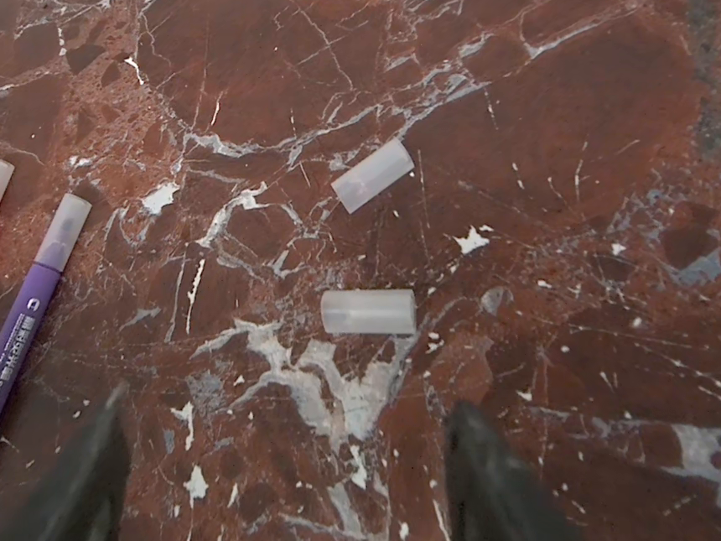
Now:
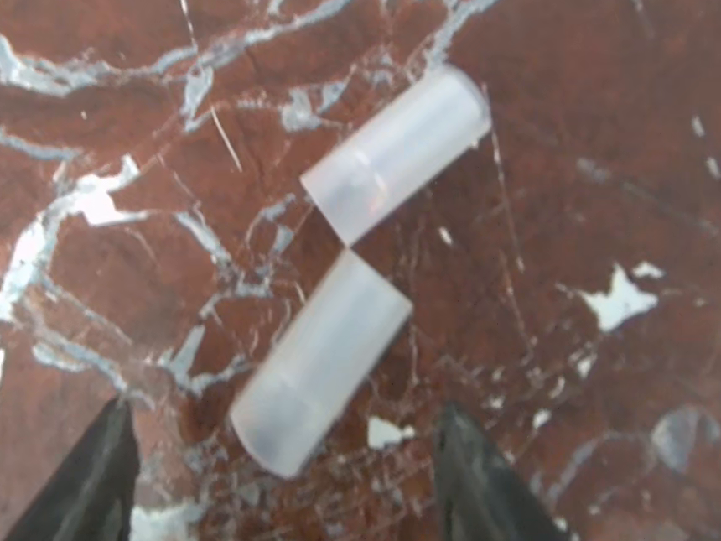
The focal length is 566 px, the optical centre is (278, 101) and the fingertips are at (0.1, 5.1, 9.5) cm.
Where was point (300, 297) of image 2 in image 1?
[329, 238]
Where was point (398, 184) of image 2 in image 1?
[371, 189]
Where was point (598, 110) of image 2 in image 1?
[469, 160]
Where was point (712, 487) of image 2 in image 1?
[507, 321]
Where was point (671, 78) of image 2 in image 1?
[504, 146]
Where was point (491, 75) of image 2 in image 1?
[422, 146]
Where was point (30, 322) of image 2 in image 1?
[216, 248]
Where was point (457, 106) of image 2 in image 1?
[396, 155]
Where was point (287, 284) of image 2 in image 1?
[325, 233]
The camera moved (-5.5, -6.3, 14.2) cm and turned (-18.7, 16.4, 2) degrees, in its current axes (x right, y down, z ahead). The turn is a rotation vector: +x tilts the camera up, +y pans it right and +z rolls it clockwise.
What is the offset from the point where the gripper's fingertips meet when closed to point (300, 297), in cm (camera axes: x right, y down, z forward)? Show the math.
In image 1: (329, 238)
Lens distortion: small
With the camera's turn undone = (329, 238) rotated by (18.7, -16.4, -2) degrees = (166, 51)
Parallax in y = 51 - 297 = -246 px
Pixels from centre = 51 - 101 = -50 px
Depth = (focal length × move down - pixels from centre × move ahead) / parallax = (566 × (-6.3) - (-50) × 14.2) / (-246) = (-3565.8 - (-710)) / (-246) = -2855.8 / (-246) = 11.6 cm
Right of the camera ≈ 0.5 cm
Down from the camera ≈ 3.7 cm
From the fingertips = (right, down, depth) - fingertips = (0.5, 3.7, 11.6) - (0.1, 5.1, 9.5) = (0.4, -1.4, 2.1) cm
Between the fingers? no
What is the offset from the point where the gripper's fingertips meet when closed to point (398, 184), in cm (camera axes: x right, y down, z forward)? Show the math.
In image 1: (371, 189)
Lens distortion: small
With the camera's turn undone = (371, 189) rotated by (18.7, -16.4, -2) degrees = (206, 1)
Parallax in x = 206 - 398 = -192 px
Pixels from centre = 206 - 278 = -72 px
Depth = (focal length × move right - pixels from centre × move ahead) / parallax = (566 × (-5.5) - (-72) × 14.2) / (-192) = (-3113 - (-1022.4)) / (-192) = -2090.6 / (-192) = 10.9 cm
Right of the camera = (x - centre x) × depth / focal length = (398 - 278) × 10.9 / 566 = 2.3 cm
Down from the camera = (y - centre y) × depth / focal length = (184 - 101) × 10.9 / 566 = 1.6 cm
From the fingertips = (right, down, depth) - fingertips = (2.3, 1.6, 10.9) - (0.1, 5.1, 9.5) = (2.2, -3.5, 1.4) cm
Between the fingers? no
